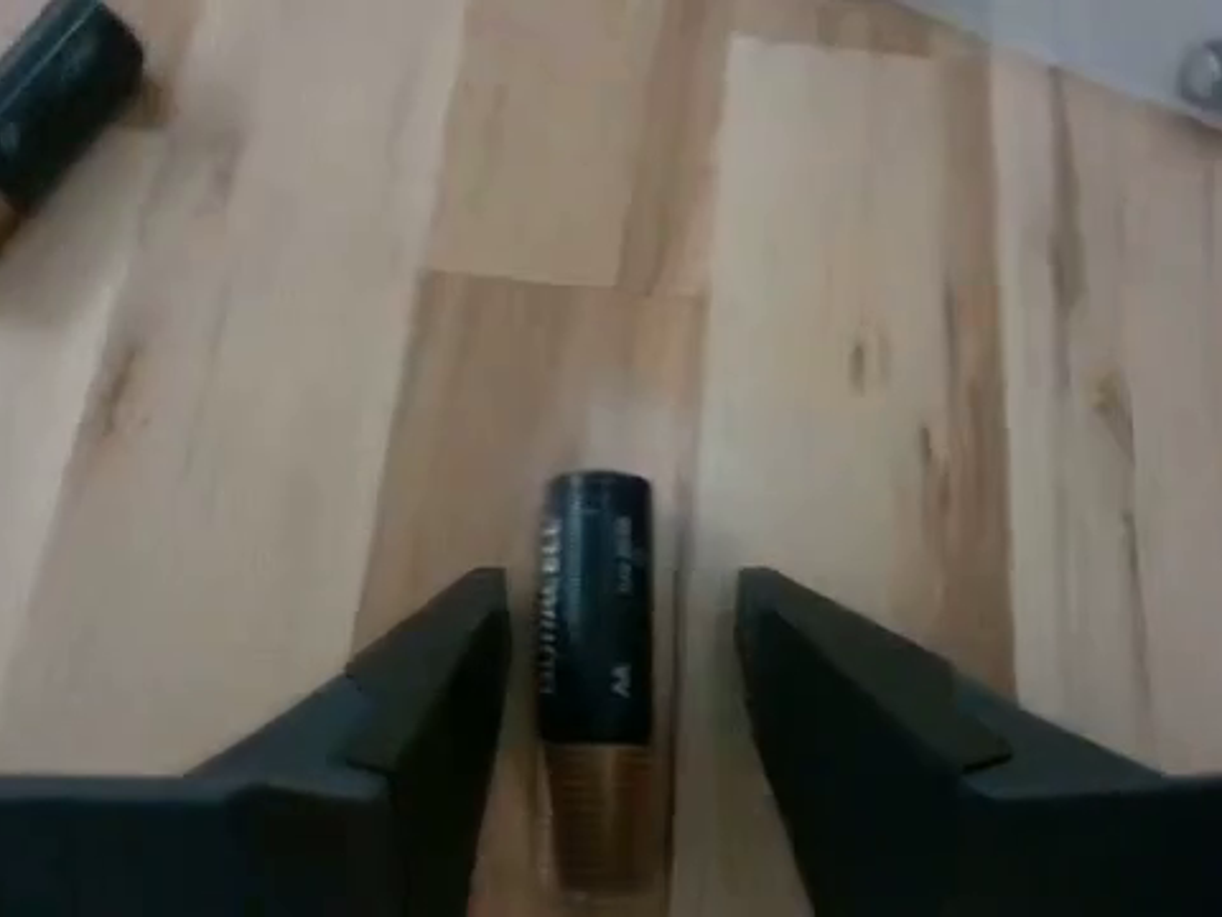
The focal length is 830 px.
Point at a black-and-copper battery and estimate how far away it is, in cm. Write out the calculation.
Position in the image: (596, 505)
Endpoints: (537, 682), (649, 680)
Span in pixels = sqrt((649 - 537)^2 + (682 - 680)^2) = 112 px
True span ≈ 1.2 cm
Distance from the camera = focal length * true span / span in pixels = 830 * 1.2 / 112 = 8.9 cm
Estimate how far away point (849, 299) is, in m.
0.108
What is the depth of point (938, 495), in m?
0.102
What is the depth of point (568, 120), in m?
0.112
